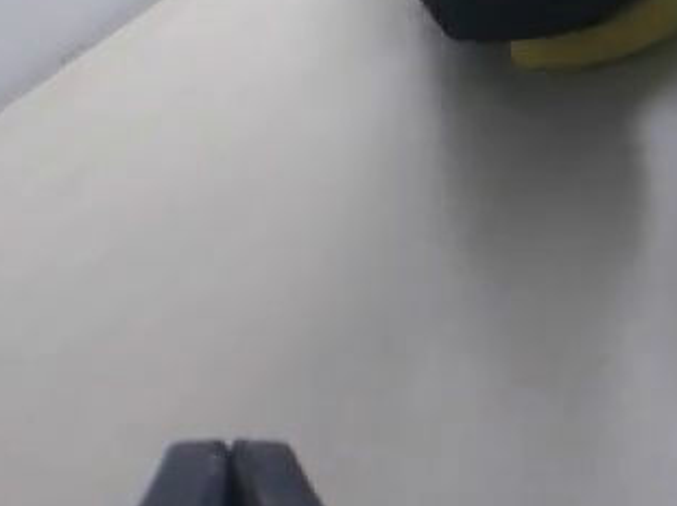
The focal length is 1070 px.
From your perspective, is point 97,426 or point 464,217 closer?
point 97,426

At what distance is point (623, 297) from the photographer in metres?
0.466

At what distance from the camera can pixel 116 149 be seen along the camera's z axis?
684 mm

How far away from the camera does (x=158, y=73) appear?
0.776 m

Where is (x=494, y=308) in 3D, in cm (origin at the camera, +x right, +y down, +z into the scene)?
(6.7, 2.4, 47.7)

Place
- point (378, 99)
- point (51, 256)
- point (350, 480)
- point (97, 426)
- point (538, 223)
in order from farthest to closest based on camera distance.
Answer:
1. point (378, 99)
2. point (51, 256)
3. point (538, 223)
4. point (97, 426)
5. point (350, 480)

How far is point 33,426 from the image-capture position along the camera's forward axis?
0.468 meters

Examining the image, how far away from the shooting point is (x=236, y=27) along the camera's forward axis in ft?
2.694

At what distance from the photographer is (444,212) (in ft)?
1.799

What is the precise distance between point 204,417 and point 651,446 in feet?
0.576

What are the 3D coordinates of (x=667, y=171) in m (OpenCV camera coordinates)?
(0.157, -0.040, 0.539)

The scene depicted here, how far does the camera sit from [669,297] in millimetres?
461

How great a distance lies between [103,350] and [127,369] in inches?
0.91

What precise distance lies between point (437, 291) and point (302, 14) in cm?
38.1

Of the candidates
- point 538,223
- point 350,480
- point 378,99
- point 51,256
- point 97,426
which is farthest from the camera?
point 378,99

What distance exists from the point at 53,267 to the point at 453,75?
0.272 meters

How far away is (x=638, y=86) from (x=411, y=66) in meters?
0.147

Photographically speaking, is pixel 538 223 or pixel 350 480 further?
pixel 538 223

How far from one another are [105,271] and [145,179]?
0.311 feet

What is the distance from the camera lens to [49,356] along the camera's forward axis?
1.671ft

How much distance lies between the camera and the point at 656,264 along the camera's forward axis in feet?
1.580

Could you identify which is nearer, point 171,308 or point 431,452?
point 431,452

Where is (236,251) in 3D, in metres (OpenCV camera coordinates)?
(-0.053, -0.001, 0.556)
